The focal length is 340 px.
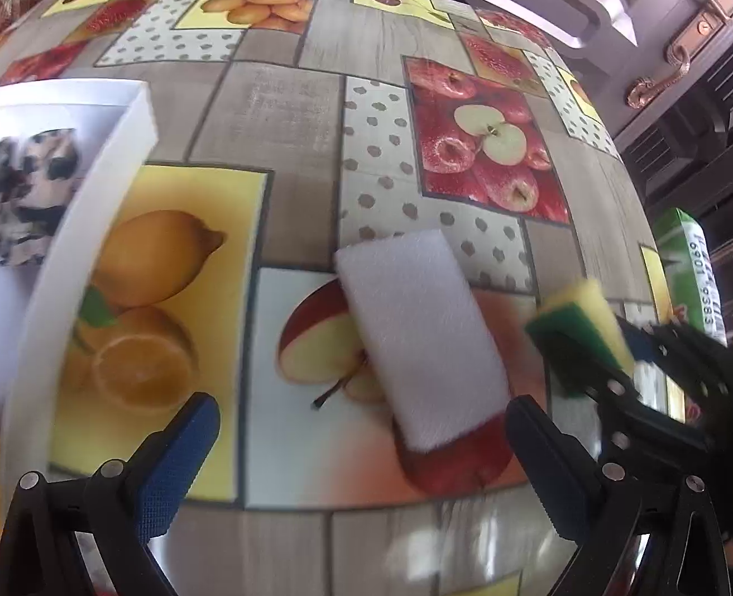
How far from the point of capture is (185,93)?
17.2cm

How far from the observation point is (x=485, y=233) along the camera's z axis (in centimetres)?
18.9

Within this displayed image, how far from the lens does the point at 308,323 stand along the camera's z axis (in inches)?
5.77

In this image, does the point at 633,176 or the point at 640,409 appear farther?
the point at 633,176

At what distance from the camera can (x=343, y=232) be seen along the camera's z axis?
0.545 ft

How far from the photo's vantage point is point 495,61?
274 mm

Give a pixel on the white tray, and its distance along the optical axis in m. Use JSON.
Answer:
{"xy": [104, 180], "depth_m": 0.110}

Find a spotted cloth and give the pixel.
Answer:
[26, 186]

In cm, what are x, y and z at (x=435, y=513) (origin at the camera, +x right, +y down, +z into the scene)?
(3.1, 9.7, 13.1)

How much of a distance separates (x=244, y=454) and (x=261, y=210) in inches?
4.40

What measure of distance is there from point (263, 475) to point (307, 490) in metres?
0.019

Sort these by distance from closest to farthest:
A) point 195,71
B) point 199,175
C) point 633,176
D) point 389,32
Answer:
point 199,175 < point 195,71 < point 389,32 < point 633,176

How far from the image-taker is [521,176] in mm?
216

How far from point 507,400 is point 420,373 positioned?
0.044 m

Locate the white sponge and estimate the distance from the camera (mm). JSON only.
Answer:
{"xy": [422, 331], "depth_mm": 136}

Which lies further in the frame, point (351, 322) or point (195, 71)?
point (195, 71)

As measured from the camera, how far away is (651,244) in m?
0.237

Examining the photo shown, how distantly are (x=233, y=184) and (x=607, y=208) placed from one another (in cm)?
28.1

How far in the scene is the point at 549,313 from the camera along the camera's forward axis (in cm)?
15.1

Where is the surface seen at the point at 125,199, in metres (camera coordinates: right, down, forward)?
(-0.123, -0.051, 0.139)
